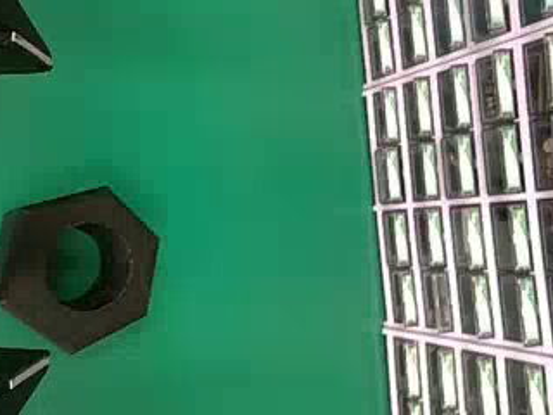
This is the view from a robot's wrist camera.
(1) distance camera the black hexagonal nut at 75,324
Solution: 208 millimetres.
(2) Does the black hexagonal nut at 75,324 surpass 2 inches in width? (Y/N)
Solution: Y.
